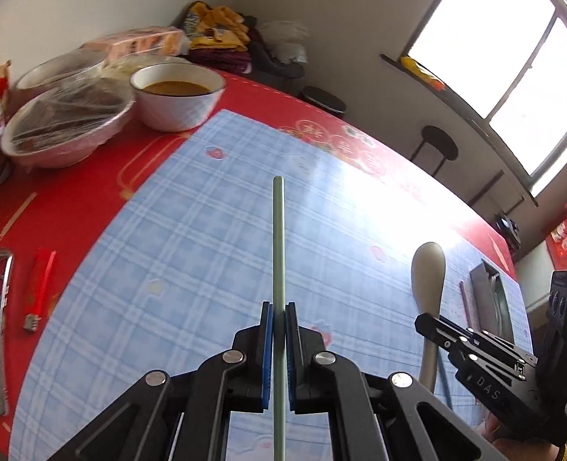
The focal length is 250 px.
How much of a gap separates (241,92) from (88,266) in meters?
0.466

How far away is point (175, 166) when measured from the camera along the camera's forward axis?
11.50 inches

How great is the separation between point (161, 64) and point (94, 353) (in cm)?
42.4

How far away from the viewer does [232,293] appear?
224 mm

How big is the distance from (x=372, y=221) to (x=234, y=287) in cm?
24.1

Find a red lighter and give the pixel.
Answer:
(37, 287)

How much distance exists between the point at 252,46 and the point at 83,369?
1.043m

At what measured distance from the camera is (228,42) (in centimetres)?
62.0

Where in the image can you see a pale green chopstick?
[279, 242]

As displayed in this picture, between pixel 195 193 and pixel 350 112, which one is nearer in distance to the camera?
pixel 195 193

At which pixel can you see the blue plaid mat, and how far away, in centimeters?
(198, 234), 24.8 centimeters

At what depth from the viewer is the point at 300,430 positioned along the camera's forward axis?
0.166 meters

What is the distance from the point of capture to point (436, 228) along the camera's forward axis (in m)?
0.452

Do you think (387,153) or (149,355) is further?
(387,153)

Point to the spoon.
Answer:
(429, 267)

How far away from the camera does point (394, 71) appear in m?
0.969

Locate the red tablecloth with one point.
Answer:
[89,201]

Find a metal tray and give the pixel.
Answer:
(488, 299)

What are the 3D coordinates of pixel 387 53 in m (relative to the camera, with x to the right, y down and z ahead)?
(0.504, -0.864, 0.914)

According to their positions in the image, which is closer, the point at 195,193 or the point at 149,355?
the point at 149,355

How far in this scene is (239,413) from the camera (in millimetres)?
161

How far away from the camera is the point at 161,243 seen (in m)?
0.226

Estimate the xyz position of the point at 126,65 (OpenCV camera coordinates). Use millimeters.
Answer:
(-327, -356, 365)
